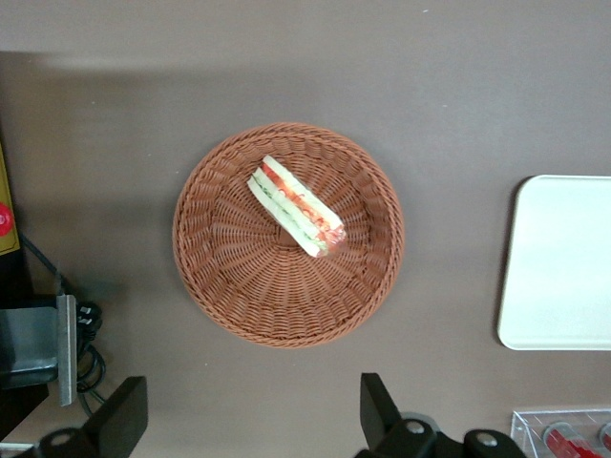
Query: Let's figure out how wide the round reddish-brown wicker basket at <238, 286> is. Round it. Reply in plain English.
Result: The estimated width of the round reddish-brown wicker basket at <238, 286> is 0.29 m.
Query: In the actual world, the plain beige tray at <563, 261> is how far from the round reddish-brown wicker basket at <238, 286>? Round it. Reply in plain English.
Result: As the crow flies, the plain beige tray at <563, 261> to the round reddish-brown wicker basket at <238, 286> is 0.48 m.
